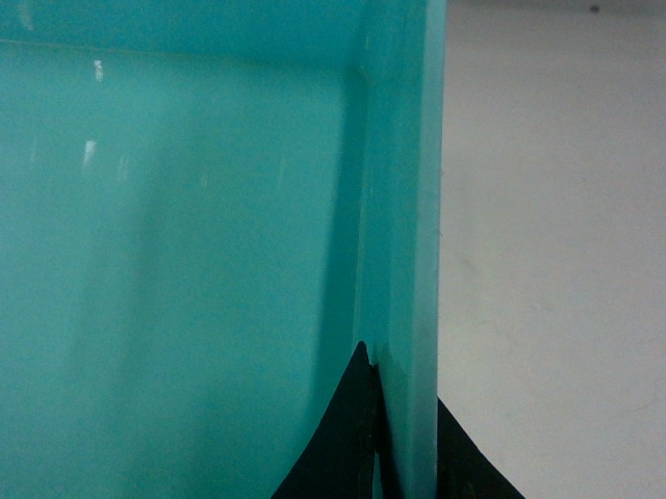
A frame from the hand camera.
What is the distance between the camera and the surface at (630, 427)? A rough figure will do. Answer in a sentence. The surface at (630, 427) has a depth from the camera of 18 cm.
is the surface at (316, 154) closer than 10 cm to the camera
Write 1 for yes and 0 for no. 0
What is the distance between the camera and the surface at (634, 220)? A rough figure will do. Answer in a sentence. Looking through the camera, the surface at (634, 220) is about 22 cm away.
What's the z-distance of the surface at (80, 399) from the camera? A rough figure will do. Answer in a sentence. The surface at (80, 399) appears at a camera distance of 16 cm.
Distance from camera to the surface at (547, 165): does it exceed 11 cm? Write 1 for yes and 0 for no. 1
